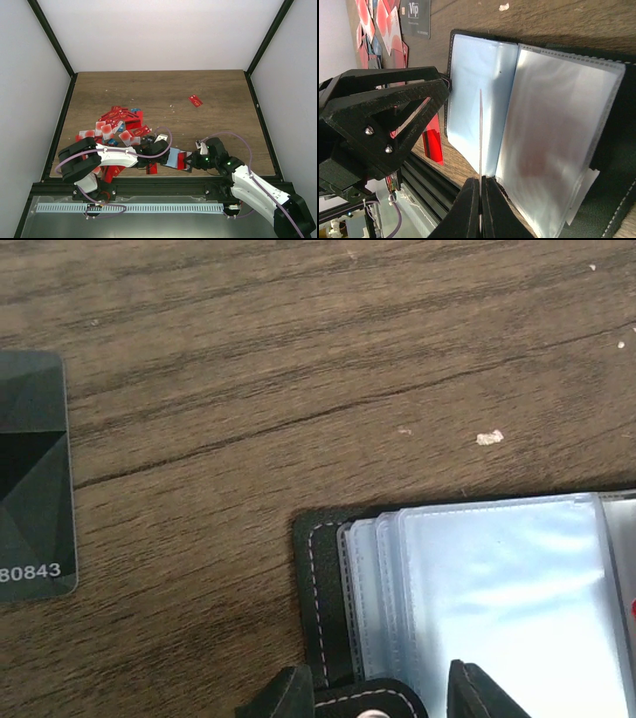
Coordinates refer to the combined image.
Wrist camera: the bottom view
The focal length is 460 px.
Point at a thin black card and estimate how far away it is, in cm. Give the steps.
Position in the image: (29, 474)
Endpoints: (39, 351), (39, 598)
Size in the image = 598 - 351 = 247 px
Real size ~ 5.4 cm
Distance = focal length * real size / size in the image = 460 * 5.4 / 247 = 10.1 cm
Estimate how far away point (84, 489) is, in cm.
9.9
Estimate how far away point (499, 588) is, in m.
0.109
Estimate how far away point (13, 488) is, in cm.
9.5
